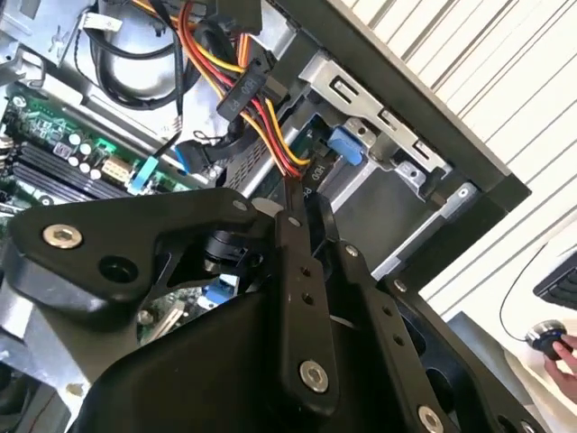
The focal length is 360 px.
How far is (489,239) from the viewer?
0.420 metres

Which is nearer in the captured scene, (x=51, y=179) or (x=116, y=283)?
(x=116, y=283)

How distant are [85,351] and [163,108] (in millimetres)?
268

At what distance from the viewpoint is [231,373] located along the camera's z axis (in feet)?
0.213

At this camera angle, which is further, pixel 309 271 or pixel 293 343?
pixel 309 271

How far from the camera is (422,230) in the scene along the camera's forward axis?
7.16 inches

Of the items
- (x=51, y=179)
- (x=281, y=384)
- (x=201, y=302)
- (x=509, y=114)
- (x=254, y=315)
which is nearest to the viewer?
(x=281, y=384)

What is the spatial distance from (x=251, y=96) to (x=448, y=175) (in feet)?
0.319

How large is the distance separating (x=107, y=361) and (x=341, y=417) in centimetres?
4.3

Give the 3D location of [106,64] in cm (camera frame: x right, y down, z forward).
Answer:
(-14.0, -11.7, 27.3)

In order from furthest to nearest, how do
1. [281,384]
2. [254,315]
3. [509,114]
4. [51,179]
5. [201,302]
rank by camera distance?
[509,114], [51,179], [201,302], [254,315], [281,384]

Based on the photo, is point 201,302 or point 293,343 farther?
point 201,302

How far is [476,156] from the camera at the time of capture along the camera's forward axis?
0.157 metres

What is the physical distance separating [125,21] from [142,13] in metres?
0.014

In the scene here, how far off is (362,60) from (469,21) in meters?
0.224

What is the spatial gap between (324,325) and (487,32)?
32.3 cm

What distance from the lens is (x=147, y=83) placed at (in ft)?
0.931

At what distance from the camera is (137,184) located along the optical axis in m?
0.289

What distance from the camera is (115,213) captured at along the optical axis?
80 millimetres

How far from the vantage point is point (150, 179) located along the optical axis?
0.306 meters

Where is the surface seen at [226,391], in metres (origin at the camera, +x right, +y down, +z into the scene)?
(-0.011, 0.030, 0.062)

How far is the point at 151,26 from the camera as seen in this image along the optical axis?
25.8 centimetres

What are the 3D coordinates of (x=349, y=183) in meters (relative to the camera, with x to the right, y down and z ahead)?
(0.031, -0.016, 0.178)
